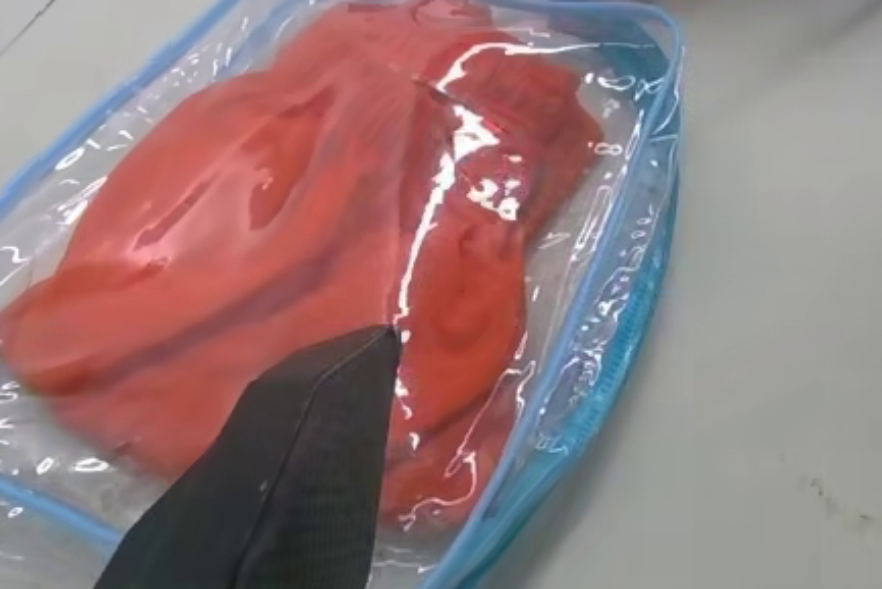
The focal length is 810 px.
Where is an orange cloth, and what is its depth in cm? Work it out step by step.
Position in the image: (373, 178)
Edge pixels: (110, 175), (524, 303)
Size in pixels = sqrt((524 - 110)^2 + (303 - 175)^2) = 433 px
True size: about 14.0 cm
Depth = focal length * true size / size in pixels = 810 * 14.0 / 433 = 26.2 cm
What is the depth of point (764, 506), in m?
0.239
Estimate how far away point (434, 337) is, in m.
0.228
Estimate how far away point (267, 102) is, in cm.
26.5
